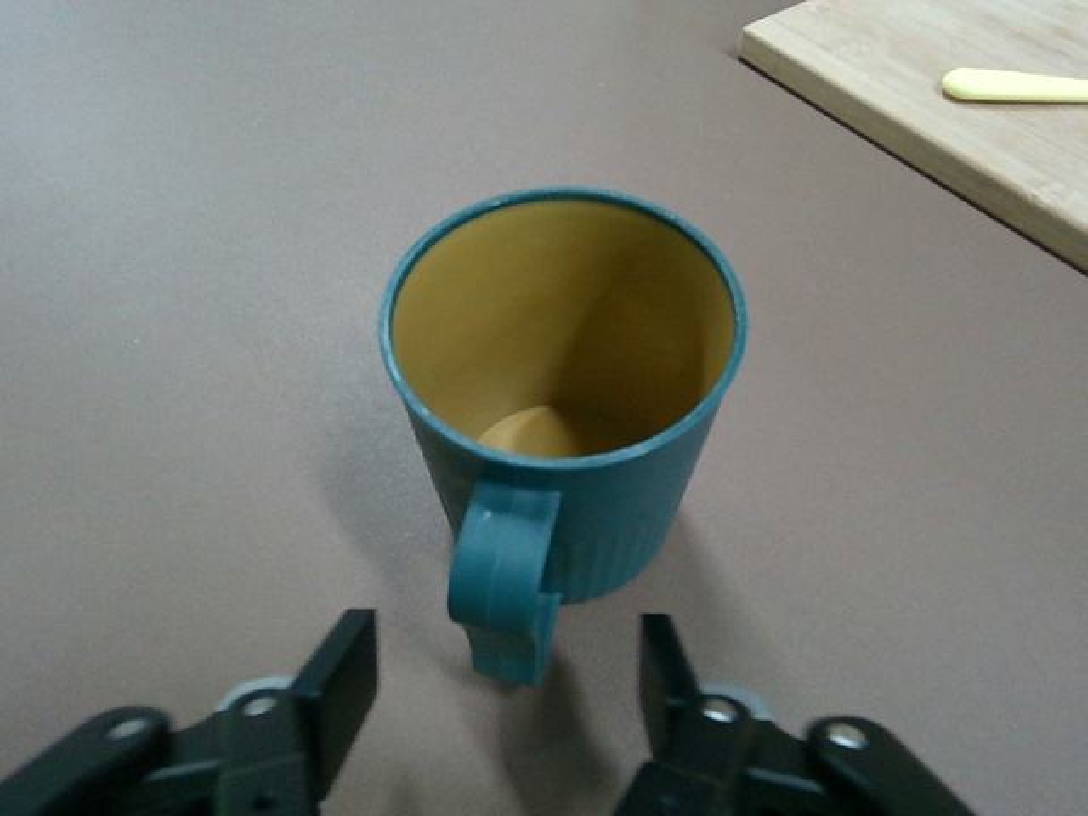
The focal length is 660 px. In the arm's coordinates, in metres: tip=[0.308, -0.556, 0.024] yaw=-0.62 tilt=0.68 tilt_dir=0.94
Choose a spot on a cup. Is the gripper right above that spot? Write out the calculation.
Cup: at (565, 323)
Spot straight below the gripper: (507, 664)
Offset right in the image ≈ 0.018 m
Offset up in the image ≈ 0.101 m
Image right, in the arm's axes = (cos(yaw), sin(yaw)) = (cos(-0.62), sin(-0.62)) = (0.814, -0.581)
Image up, in the arm's axes = (-sin(yaw), cos(yaw)) = (0.581, 0.814)
Move = offset right × image right + offset up × image up = 0.018 × (0.814, -0.581) + 0.101 × (0.581, 0.814) = (0.073, 0.072) m
New position = tip + move = (0.308, -0.556) + (0.073, 0.072) = (0.381, -0.484) m
Length of the move = √(0.073² + 0.072²) = 0.103 m
Lined up (within 0.02 m)? 0.103 ≥ 0.02, so no
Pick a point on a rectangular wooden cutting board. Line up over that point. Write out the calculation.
Rectangular wooden cutting board: at (871, 60)
Spot straight below the gripper: (507, 664)
Offset right in the image ≈ 0.191 m
Offset up in the image ≈ 0.314 m
Image right, in the arm's axes = (cos(yaw), sin(yaw)) = (cos(-0.62), sin(-0.62)) = (0.814, -0.581)
Image up, in the arm's axes = (-sin(yaw), cos(yaw)) = (0.581, 0.814)
Move = offset right × image right + offset up × image up = 0.191 × (0.814, -0.581) + 0.314 × (0.581, 0.814) = (0.338, 0.145) m
New position = tip + move = (0.308, -0.556) + (0.338, 0.145) = (0.646, -0.411) m
Length of the move = √(0.338² + 0.145²) = 0.368 m
Lined up already (within 0.02 m)? 0.368 ≥ 0.02, so no
